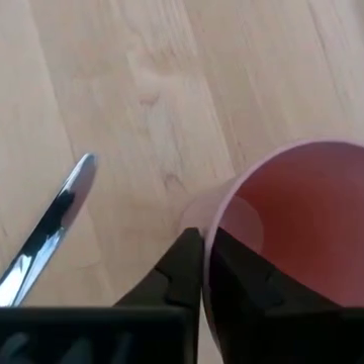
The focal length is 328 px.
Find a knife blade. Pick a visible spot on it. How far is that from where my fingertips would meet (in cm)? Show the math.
Where the fingertips would meet: at (201, 240), depth ≈ 10.9 cm
Knife blade: at (41, 243), depth ≈ 18.0 cm
Ahead = object depth − fingertip depth = 18.0 − 10.9 = 7.1 cm
Right of the fingertips ≈ -8.1 cm
Down from the fingertips ≈ 1.4 cm
Total distance = √(ahead² + right² + down²) = √(7.1² + (-8.1)² + 1.4²) = 10.9 cm
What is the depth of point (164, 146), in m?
0.20
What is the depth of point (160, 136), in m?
0.20
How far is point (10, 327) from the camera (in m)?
0.04
